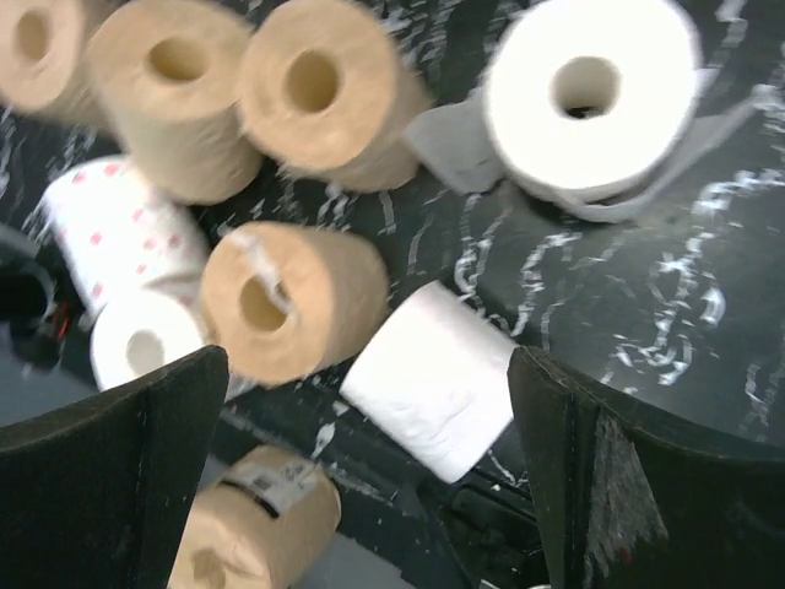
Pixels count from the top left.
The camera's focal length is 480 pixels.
Input: If pixel rows were numbered from the bottom of the photo upward, which of the loose-sheet roll at <292, 295> or the tan roll at <339, 82> would sit on a higher-numbered row? Format: JSON
Output: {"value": "the tan roll"}
Input: Which direction, as seen by the camera, would carry the tan roll at <339, 82> away from the plain white roll at <622, 58> rather than toward it: right or left? Format: JSON
Output: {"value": "left"}
Input: Compared with panning right, does panning the camera left carry less or more chance of the plain white roll at <622, 58> blocking the middle of the view? Format: JSON
Output: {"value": "less"}
